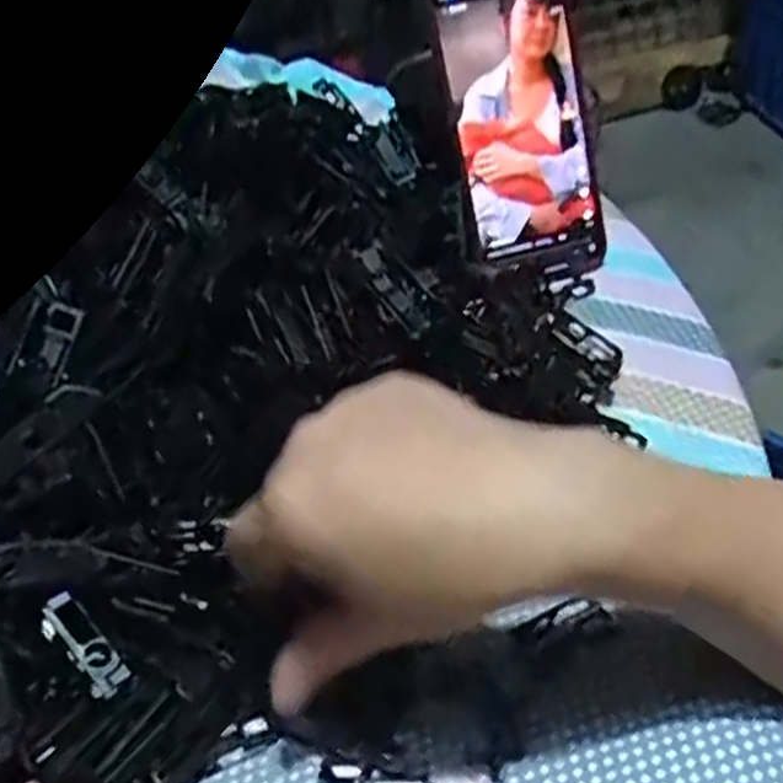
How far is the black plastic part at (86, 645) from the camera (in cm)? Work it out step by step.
Opposite edges: (46, 602), (119, 691)
Physical size ≈ 3.8 cm
Apparent size = √((119 - 46)² + (691 - 602)²) = 115 px
Focal length ≈ 900 px
Depth = focal length · physical size / apparent size = 900 · 3.8 / 115 = 29.7 cm
